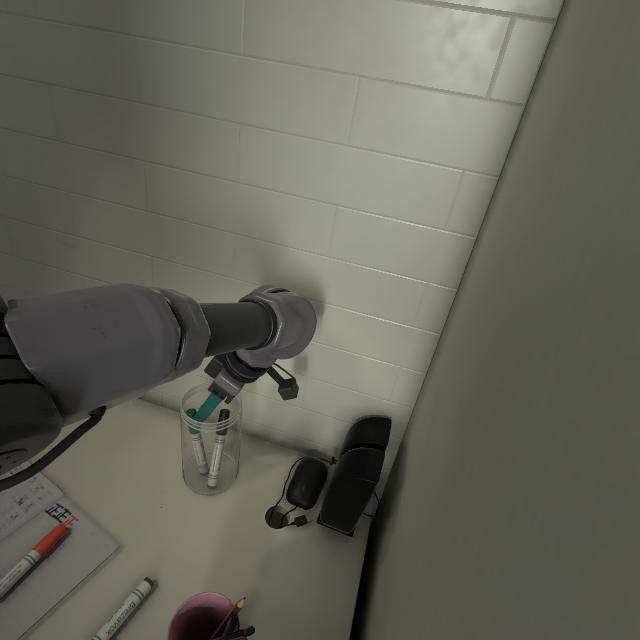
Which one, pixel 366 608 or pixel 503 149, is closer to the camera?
pixel 503 149

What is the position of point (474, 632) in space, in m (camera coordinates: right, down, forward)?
(0.081, 0.164, 0.216)

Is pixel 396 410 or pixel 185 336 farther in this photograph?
pixel 396 410

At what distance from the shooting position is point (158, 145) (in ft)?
1.962

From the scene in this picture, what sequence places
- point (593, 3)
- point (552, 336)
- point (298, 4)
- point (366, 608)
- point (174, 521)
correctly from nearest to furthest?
point (552, 336), point (593, 3), point (298, 4), point (366, 608), point (174, 521)

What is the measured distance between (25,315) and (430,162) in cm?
45.7

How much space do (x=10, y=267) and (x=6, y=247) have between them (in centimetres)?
4.3

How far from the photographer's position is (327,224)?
1.929ft

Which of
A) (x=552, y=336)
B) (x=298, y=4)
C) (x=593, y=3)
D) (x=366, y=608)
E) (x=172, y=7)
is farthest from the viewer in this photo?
(x=366, y=608)

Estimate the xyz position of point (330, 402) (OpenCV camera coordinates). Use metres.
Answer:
(0.019, 0.151, 0.751)

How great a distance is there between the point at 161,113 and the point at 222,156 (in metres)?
0.102

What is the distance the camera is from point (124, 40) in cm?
54.0

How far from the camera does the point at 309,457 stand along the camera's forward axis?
791 millimetres

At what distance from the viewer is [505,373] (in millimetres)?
281

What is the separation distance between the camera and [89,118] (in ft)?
1.990

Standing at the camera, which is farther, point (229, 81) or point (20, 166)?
point (20, 166)

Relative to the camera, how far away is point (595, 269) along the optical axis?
0.634 ft

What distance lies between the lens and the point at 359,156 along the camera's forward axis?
1.746ft

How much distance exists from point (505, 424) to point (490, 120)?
378 millimetres

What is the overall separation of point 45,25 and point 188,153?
0.805ft

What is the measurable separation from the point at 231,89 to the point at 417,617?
0.608 m

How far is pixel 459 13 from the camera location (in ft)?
1.431

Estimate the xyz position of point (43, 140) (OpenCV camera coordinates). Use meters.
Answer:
(-0.434, -0.282, 0.645)
